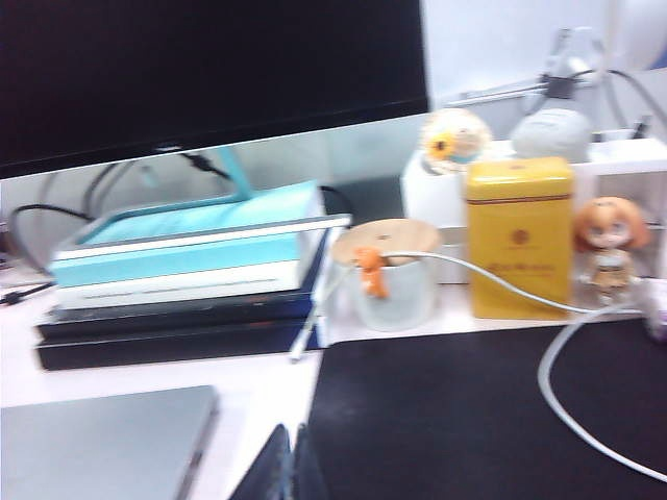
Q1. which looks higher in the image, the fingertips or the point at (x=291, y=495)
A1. the fingertips

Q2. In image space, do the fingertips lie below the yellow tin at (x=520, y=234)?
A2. yes

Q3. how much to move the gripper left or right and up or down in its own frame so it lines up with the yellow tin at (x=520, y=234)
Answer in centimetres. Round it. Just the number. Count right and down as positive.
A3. [+15, +12]

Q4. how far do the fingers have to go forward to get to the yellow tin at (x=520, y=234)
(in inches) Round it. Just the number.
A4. 11

